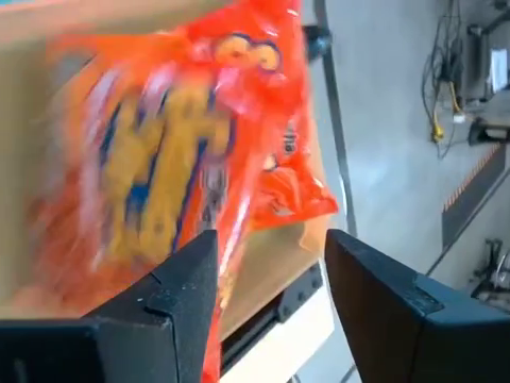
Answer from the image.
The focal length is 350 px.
Prompt: Please say if the red-orange noodle packet located at column 175, row 127 is on the left or right of the tool.
Response: left

Prompt: Is moving up or moving down in the wrist cam view what aims the gripper at the red-orange noodle packet located at column 175, row 127?
Response: up

Prompt: Along the tool's pointing axis, how far past the tip is the red-orange noodle packet located at column 175, row 127 (mm)?
Response: 79 millimetres

